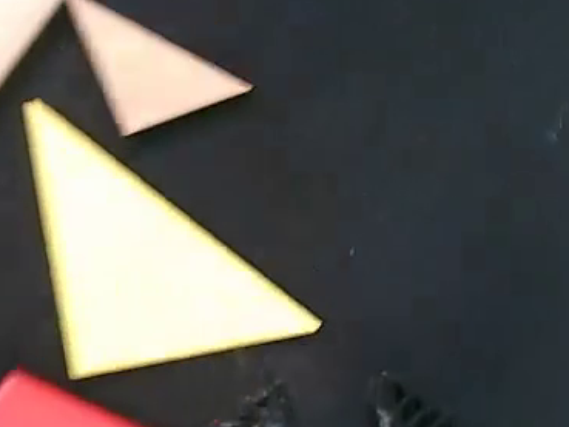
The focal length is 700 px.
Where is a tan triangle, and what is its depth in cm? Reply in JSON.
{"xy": [154, 82], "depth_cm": 18.5}
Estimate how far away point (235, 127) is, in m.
0.197
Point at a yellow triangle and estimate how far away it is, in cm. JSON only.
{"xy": [151, 290], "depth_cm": 19.5}
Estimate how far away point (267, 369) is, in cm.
21.4
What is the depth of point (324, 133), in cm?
20.9
